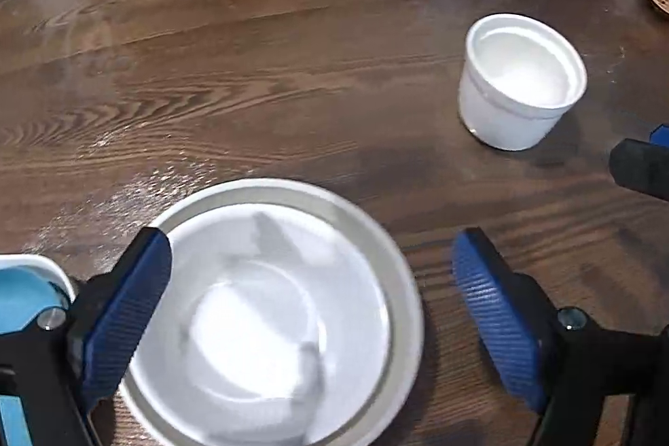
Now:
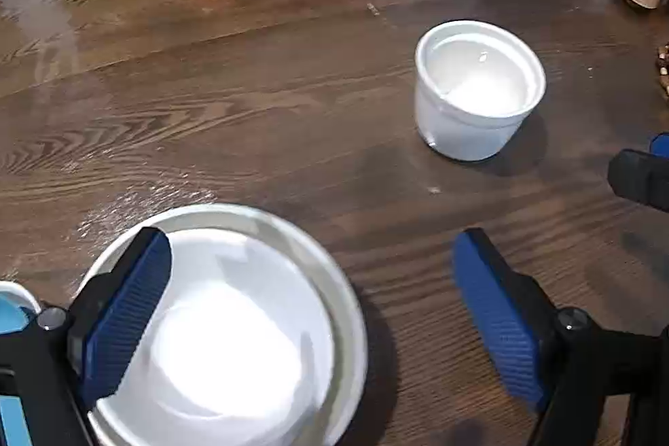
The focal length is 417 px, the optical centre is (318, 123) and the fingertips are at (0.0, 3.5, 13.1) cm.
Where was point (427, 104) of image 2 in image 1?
[473, 91]
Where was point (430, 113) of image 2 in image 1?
[474, 101]
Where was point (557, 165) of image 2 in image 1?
[592, 159]
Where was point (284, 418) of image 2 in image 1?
[332, 400]
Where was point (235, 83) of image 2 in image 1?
[277, 63]
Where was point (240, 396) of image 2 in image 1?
[284, 378]
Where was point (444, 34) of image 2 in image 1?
[491, 25]
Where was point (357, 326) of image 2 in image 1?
[412, 304]
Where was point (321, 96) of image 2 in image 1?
[364, 80]
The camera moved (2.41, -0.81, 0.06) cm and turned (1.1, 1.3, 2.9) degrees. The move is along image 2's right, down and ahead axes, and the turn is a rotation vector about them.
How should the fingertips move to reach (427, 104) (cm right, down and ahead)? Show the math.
Match in image 1: (473, 91)
Lens distortion: too large to triangulate
Depth by eye ≈ 24.9 cm
Right of the camera ≈ 6.7 cm
Down from the camera ≈ -1.1 cm
From the fingertips = (right, down, depth) − fingertips = (6.7, -1.1, 24.9) − (0.0, 3.5, 13.1) = (6.7, -4.6, 11.8) cm
If I closed now, would that point be between the fingertips? no
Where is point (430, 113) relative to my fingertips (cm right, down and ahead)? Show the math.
Match in image 1: (474, 101)
Lens distortion: too large to triangulate
Depth by eye ≈ 25.3 cm
Right of the camera ≈ 7.0 cm
Down from the camera ≈ -0.6 cm
From the fingertips = (right, down, depth) − fingertips = (7.0, -0.6, 25.3) − (0.0, 3.5, 13.1) = (7.0, -4.1, 12.2) cm
If I closed now, would that point be between the fingertips? no
